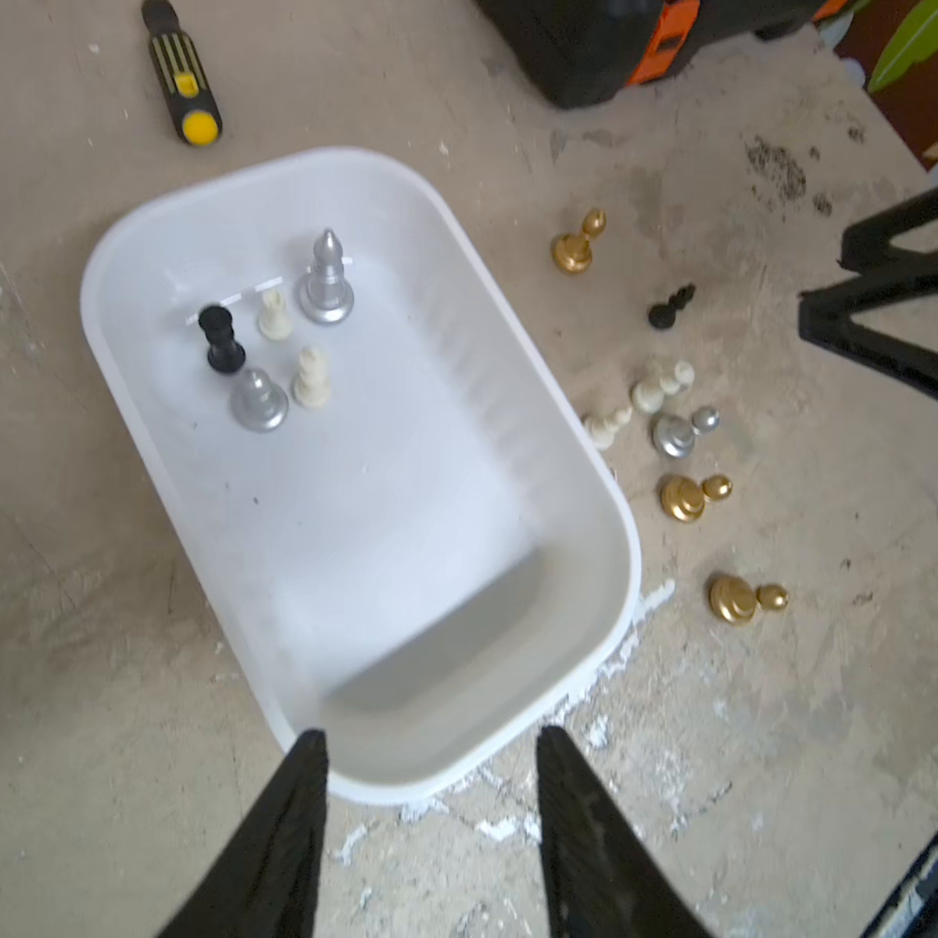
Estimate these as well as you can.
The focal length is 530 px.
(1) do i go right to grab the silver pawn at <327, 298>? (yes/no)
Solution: no
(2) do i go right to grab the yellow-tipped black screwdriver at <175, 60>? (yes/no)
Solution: no
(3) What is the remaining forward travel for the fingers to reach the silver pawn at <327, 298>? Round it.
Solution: 22 centimetres
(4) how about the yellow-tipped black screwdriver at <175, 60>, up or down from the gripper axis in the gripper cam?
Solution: up
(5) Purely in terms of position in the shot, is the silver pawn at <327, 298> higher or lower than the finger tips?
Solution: higher
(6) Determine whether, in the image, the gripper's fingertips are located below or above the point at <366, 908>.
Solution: above
